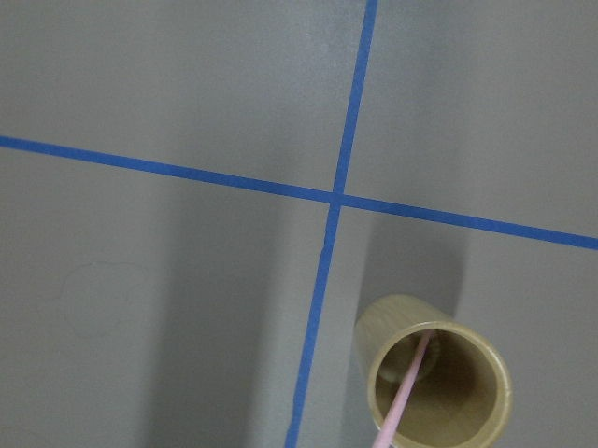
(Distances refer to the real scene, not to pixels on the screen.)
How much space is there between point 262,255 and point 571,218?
0.269m

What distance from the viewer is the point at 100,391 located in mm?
381

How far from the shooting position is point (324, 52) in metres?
0.385

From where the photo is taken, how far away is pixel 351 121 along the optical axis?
0.382 m

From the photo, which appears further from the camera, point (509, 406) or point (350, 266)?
point (350, 266)

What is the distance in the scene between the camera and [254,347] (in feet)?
1.237

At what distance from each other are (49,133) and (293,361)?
0.301 m

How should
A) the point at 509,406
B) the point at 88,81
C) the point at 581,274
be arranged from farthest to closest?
1. the point at 88,81
2. the point at 581,274
3. the point at 509,406

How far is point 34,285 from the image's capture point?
15.25 inches

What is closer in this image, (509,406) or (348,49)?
(509,406)

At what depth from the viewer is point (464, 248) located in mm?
374

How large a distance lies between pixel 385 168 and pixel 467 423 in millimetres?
207

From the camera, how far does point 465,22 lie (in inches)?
14.99

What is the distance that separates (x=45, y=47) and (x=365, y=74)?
0.965 ft

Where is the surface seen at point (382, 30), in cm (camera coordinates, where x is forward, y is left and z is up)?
(38.4, -7.3, 17.1)

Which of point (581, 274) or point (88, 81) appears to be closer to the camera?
point (581, 274)

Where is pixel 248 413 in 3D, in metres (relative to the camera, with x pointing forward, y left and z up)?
(0.375, 0.045, -0.165)

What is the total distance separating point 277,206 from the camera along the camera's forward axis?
381 mm

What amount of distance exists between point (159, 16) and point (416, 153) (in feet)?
0.862

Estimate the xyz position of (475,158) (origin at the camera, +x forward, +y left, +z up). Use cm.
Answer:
(37.6, -15.2, 5.6)

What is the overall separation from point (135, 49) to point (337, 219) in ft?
0.786

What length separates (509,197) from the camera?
1.225ft

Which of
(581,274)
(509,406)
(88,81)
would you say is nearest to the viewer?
(509,406)
